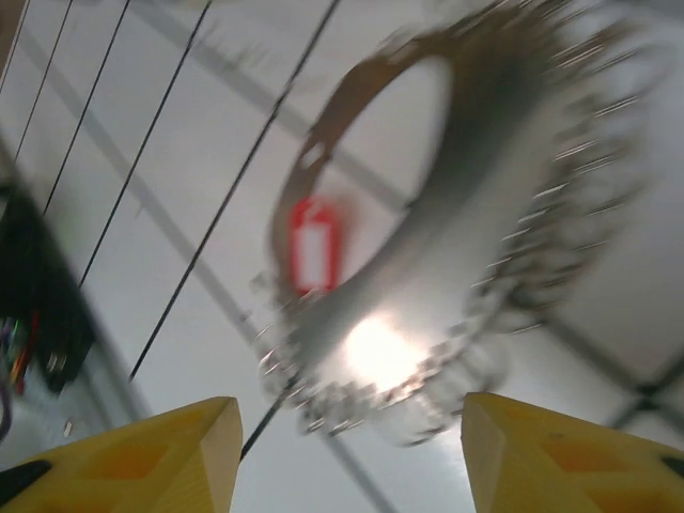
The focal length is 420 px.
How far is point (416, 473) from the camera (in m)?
0.164
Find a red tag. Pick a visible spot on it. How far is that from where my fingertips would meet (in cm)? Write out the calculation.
Where the fingertips would meet: pixel (351, 416), depth ≈ 9.3 cm
Red tag: pixel (314, 229), depth ≈ 18.9 cm
Forward = object depth - fingertip depth = 18.9 - 9.3 = 9.6 cm
Right of the fingertips ≈ -1.4 cm
Down from the fingertips ≈ -4.9 cm
Straight-line distance = √(forward² + right² + down²) = √(9.6² + (-1.4)² + (-4.9)²) = 10.9 cm
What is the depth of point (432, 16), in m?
0.174
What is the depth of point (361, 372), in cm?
18.0
